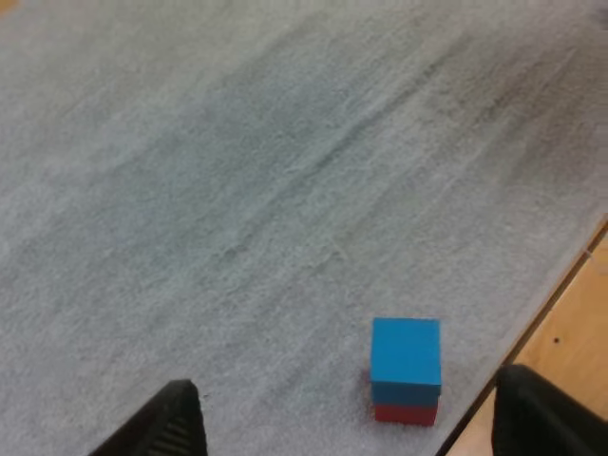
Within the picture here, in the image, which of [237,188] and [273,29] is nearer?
[237,188]

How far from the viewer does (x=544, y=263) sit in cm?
44.3

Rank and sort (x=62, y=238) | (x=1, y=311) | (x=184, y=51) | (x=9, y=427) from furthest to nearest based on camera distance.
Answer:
(x=184, y=51), (x=62, y=238), (x=1, y=311), (x=9, y=427)

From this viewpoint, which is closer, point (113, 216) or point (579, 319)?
point (579, 319)

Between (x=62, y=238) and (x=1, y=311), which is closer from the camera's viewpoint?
(x=1, y=311)

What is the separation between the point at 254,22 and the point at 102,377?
0.401 m

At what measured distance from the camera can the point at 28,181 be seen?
1.723 feet

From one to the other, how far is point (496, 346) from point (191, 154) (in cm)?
30.9

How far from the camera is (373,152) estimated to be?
51.5cm

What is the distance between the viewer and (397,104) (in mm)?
545

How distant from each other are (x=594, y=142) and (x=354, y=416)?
0.316 m

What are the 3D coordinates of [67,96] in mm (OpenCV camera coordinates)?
(-247, -142, 582)

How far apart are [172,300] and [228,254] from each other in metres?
0.057

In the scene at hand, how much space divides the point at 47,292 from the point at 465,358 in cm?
32.4

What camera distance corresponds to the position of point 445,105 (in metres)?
0.540

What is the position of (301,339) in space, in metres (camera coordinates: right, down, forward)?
(-0.010, 0.074, 0.424)

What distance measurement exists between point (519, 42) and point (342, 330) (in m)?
0.355

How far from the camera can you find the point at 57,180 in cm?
52.3

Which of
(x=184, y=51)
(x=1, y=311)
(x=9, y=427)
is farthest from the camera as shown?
(x=184, y=51)

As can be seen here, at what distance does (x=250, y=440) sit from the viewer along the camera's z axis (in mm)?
389

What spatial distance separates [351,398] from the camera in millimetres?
398

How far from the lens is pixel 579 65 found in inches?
21.85

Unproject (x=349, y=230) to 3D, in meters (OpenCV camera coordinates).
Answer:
(0.027, -0.007, 0.472)
